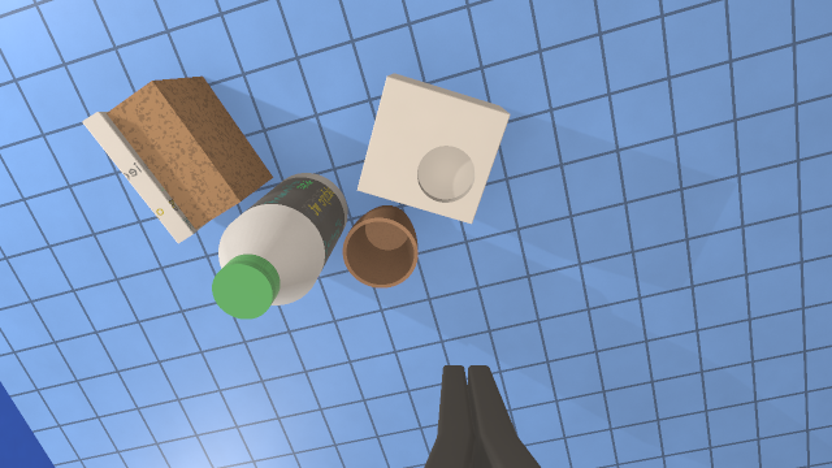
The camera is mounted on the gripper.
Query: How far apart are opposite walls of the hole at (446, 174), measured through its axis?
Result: 35 millimetres
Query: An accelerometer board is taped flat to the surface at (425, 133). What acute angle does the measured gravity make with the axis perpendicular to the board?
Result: 0°
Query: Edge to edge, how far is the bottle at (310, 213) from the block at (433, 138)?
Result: 25 millimetres
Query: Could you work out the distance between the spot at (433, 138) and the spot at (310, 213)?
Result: 86 millimetres
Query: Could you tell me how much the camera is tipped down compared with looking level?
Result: 70°
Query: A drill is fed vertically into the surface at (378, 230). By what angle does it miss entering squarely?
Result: 0°
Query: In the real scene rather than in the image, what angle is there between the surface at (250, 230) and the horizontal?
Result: 60°
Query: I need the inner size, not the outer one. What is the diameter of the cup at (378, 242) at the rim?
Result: 44 millimetres
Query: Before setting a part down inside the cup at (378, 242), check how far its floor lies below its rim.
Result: 49 millimetres
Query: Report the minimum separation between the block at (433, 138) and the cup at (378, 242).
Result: 13 millimetres
